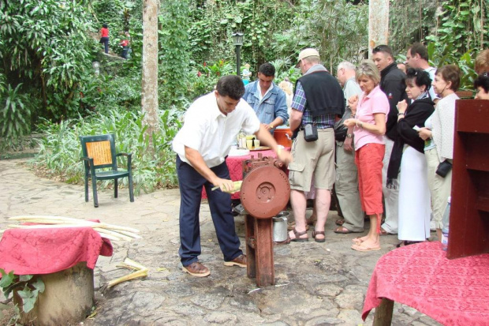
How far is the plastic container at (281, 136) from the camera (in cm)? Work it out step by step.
Edges: (285, 126), (285, 147)
Physical span ≈ 27.1 cm
Span in pixels = 147 - 126 = 21 px
Focal length ≈ 500 px
Distance = focal length * physical span / span in pixels = 500 * 27.1 / 21 = 645.2 cm
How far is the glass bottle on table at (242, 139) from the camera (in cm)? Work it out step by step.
Edges: (241, 130), (242, 148)
Physical span ≈ 21.6 cm
Span in pixels = sqrt((242 - 241)^2 + (148 - 130)^2) = 18 px
Distance = focal length * physical span / span in pixels = 500 * 21.6 / 18 = 600.0 cm
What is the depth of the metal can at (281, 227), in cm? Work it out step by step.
Edges: (280, 212), (280, 243)
Physical span ≈ 32.8 cm
Span in pixels = 243 - 212 = 31 px
Distance = focal length * physical span / span in pixels = 500 * 32.8 / 31 = 529.0 cm
